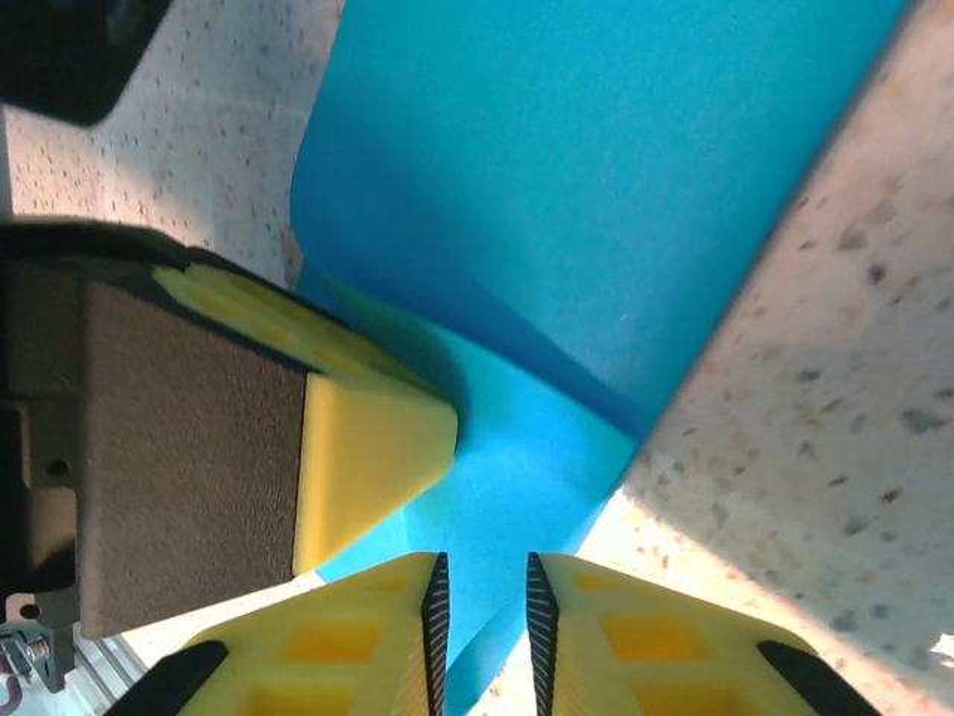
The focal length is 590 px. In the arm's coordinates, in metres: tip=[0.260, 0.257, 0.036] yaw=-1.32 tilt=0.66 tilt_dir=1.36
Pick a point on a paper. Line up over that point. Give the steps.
Paper: pixel (596, 194)
Spot straight below the gripper: (565, 519)
Error right in the picture ≈ 0.005 m
Error up in the picture ≈ 0.061 m
Picture right, in the arm's axes = (cos(yaw), sin(yaw)) = (cos(-1.32), sin(-1.32)) = (0.248, -0.969)
Picture up, in the arm's axes = (-sin(yaw), cos(yaw)) = (0.969, 0.248)
Move = error right × picture right + error up × picture up = 0.005 × (0.248, -0.969) + 0.061 × (0.969, 0.248) = (0.060, 0.010) m
New position = tip + move = (0.260, 0.257) + (0.060, 0.010) = (0.320, 0.267) m
Length of the move = √(0.060² + 0.010²) = 0.061 m
Lined up before moving (within 0.02 m)? 0.061 ≥ 0.02, so no
